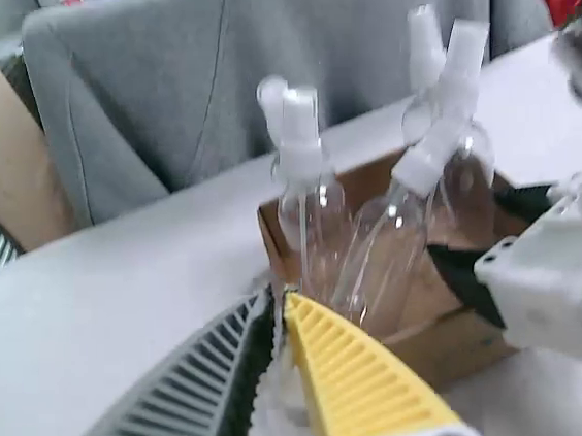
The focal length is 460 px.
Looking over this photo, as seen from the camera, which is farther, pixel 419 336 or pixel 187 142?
pixel 187 142

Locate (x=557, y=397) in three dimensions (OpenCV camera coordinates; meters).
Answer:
(0.137, 0.092, 0.237)

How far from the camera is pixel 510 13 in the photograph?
0.538 metres

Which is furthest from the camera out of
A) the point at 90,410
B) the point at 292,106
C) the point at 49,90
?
the point at 49,90

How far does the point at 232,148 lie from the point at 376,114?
0.170 meters

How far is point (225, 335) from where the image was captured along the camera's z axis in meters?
0.114

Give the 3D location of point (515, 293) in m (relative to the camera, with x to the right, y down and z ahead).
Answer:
(0.089, 0.030, 0.183)

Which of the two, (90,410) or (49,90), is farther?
(49,90)

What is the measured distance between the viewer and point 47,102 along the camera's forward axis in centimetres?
48.1

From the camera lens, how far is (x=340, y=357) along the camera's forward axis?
106 mm

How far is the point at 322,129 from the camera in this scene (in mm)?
544

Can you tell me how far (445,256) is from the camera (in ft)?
0.787

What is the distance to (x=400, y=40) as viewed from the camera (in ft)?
1.659

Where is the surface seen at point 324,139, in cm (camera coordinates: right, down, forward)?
(3.9, -9.0, 53.3)

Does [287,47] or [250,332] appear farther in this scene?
[287,47]

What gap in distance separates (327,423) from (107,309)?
0.360 m

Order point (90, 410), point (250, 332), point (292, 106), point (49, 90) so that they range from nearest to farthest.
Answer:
point (250, 332), point (292, 106), point (90, 410), point (49, 90)

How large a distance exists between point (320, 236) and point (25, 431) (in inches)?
9.73

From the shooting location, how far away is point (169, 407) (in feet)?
0.293

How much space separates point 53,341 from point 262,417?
215 mm

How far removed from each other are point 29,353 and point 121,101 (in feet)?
0.842

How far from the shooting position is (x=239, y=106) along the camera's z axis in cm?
50.6

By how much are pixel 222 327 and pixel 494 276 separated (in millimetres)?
124
